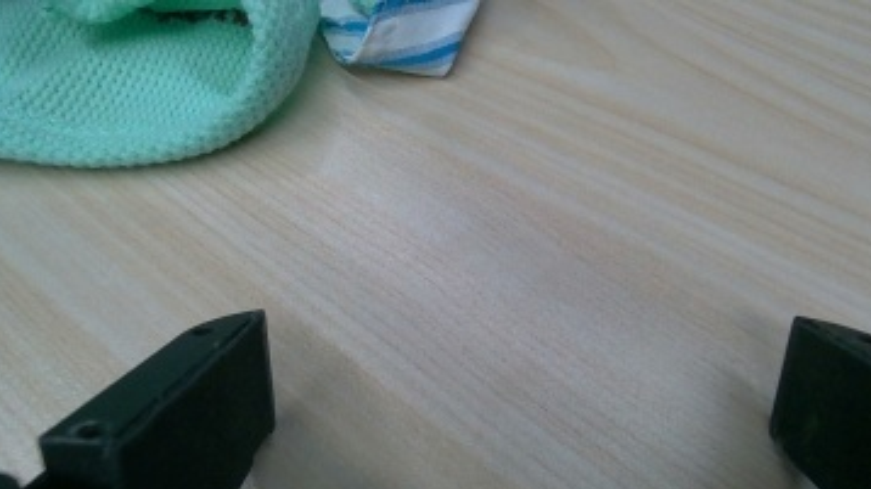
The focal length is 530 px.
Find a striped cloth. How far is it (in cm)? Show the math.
Position in the image: (400, 35)
Endpoints: (327, 38), (461, 38)
Size in the image = 461 − 327 = 134 px
Real size ≈ 3.5 cm
Distance = focal length × real size ÷ size in the image = 530 × 3.5 ÷ 134 = 13.8 cm
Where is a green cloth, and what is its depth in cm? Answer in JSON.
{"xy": [103, 81], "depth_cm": 13.3}
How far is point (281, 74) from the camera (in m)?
0.124
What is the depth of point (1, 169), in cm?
12.5
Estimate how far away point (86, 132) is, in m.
0.128
